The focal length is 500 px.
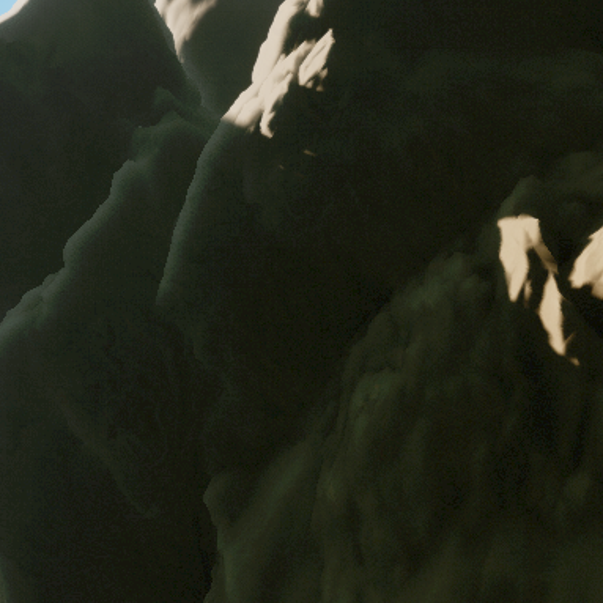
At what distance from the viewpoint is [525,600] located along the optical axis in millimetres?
12933

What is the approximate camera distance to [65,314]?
23.0 m

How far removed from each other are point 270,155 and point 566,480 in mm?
14486

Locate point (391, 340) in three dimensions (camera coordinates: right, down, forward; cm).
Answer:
(312, 134, 1854)

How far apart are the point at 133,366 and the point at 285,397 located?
7.29 metres

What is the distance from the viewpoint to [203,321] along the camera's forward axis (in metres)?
22.4

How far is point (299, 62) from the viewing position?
20.1m

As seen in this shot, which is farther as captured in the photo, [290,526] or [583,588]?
[290,526]

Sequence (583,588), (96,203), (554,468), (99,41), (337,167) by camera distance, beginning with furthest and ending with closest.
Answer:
(99,41) > (96,203) > (337,167) > (554,468) > (583,588)

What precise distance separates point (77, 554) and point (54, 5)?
4254 cm

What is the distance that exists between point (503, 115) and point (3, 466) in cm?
2524

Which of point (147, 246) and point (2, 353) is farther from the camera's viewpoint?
point (147, 246)

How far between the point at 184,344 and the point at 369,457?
1223 cm

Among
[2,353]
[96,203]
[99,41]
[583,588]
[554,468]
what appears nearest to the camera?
[583,588]

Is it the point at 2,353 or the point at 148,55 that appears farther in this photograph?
the point at 148,55

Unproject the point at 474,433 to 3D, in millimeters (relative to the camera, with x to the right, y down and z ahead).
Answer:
(4655, 3553, 14601)

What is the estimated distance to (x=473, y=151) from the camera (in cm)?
1814

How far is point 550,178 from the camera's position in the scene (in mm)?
16281

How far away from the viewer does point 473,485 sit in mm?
14372

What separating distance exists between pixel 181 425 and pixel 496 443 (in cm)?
1546

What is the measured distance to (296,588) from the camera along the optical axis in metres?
17.9

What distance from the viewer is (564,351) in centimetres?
1321

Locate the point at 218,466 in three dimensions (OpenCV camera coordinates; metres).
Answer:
(-4.03, 7.70, 24.10)
